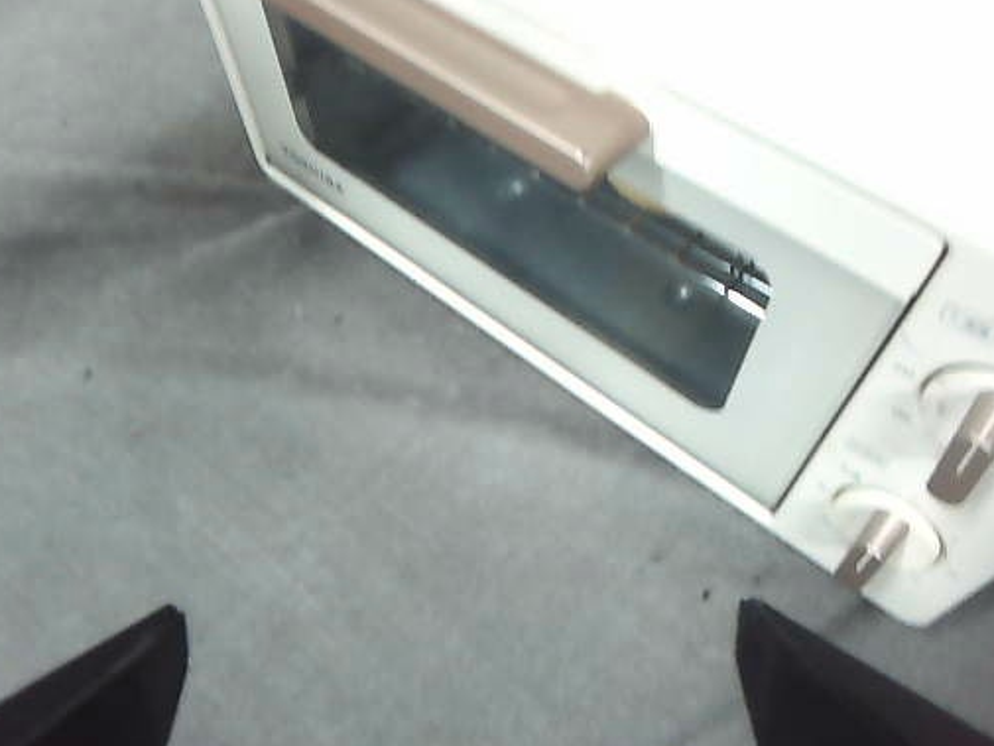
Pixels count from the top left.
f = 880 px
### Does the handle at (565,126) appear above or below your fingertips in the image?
Above.

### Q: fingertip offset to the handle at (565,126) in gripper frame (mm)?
Right by 27 mm, then up by 59 mm, then forward by 142 mm.

